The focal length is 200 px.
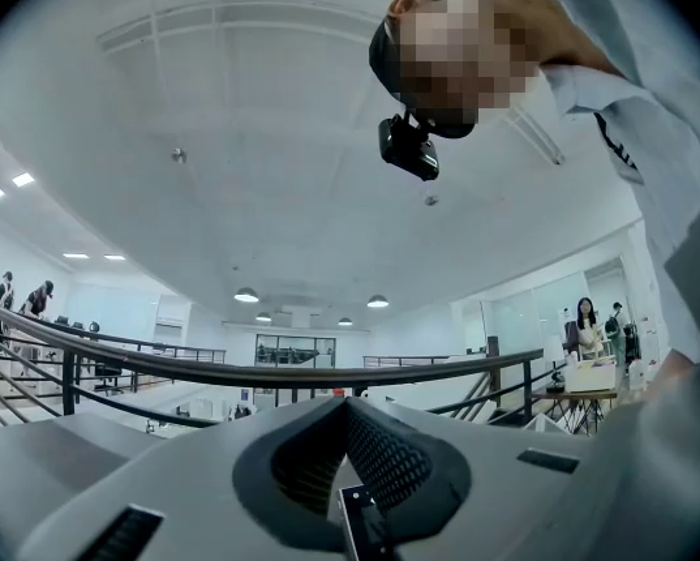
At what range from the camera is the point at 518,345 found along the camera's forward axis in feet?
11.991

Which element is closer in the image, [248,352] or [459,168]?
[459,168]

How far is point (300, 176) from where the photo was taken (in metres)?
2.752

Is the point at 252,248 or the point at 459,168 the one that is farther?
the point at 252,248

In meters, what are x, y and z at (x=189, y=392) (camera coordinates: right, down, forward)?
(-3.615, 2.436, 3.235)

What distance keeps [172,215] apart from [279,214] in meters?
1.886

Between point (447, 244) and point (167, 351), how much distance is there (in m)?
6.842

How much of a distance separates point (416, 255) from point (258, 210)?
3.656 m

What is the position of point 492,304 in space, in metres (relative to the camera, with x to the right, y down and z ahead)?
(3.731, 0.573, 4.492)

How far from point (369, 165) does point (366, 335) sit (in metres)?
5.940

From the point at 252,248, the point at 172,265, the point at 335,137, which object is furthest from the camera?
the point at 252,248

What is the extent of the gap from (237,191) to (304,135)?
150.1 cm

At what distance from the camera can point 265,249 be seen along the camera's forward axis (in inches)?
175.00

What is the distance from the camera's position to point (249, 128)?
195.3cm

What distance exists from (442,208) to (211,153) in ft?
12.243

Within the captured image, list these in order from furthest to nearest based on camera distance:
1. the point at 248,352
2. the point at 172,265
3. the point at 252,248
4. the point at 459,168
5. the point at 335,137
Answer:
1. the point at 248,352
2. the point at 252,248
3. the point at 172,265
4. the point at 459,168
5. the point at 335,137

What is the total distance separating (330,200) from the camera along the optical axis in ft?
10.520

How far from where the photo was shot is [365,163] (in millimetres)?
2550

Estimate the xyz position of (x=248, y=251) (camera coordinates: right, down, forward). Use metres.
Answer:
(-2.456, -0.743, 4.445)

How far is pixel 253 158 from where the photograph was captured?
2.372 metres

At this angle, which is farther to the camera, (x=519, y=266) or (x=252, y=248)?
(x=252, y=248)

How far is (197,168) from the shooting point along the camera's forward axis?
231.5 centimetres

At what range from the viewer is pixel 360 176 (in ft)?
9.089
